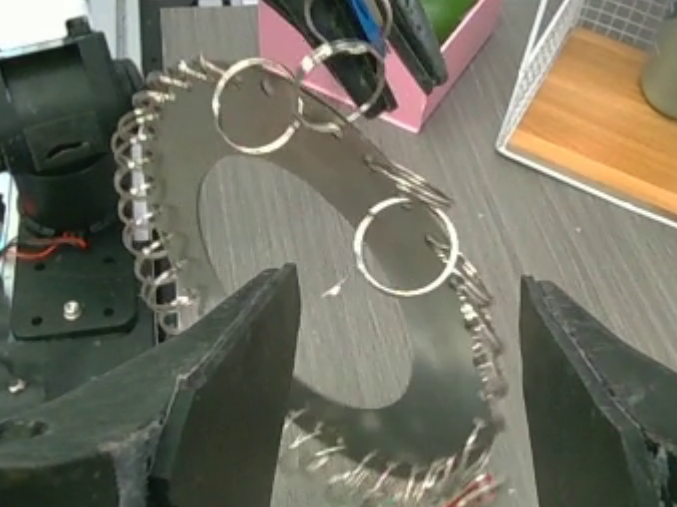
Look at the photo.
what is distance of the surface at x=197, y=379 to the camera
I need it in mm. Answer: It's about 95 millimeters away.
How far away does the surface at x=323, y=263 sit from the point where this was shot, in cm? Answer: I'd estimate 53.3 centimeters.
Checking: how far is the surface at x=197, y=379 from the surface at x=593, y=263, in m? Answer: Around 0.492 meters, point to point.
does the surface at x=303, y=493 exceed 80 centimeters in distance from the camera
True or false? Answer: false
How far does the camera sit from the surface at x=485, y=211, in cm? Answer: Its depth is about 56.9 centimeters.
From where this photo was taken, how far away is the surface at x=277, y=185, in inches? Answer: The camera is 22.6 inches from the surface at x=277, y=185.
